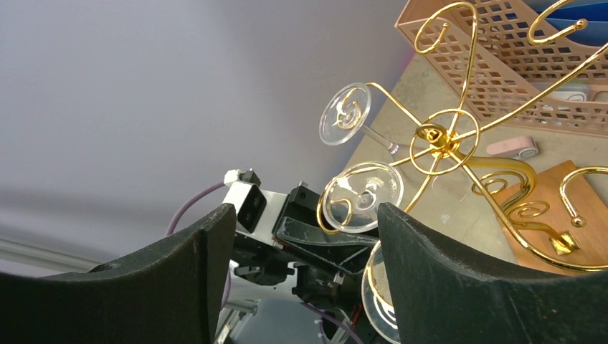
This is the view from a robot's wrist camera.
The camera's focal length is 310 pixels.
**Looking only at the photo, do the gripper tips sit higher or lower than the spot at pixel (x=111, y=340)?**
higher

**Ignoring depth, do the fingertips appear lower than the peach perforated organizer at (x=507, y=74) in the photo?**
yep

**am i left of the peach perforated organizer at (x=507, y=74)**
yep

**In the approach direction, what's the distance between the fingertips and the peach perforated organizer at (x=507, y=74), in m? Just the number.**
0.285

